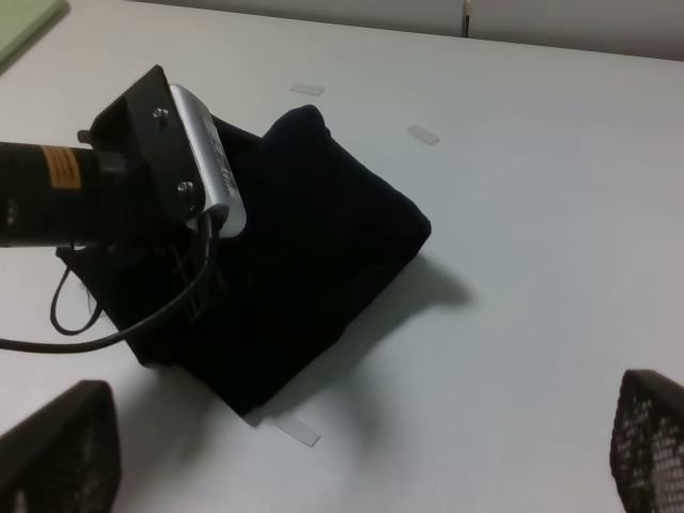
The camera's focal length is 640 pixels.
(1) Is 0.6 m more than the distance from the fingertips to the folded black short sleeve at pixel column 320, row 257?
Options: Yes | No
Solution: Yes
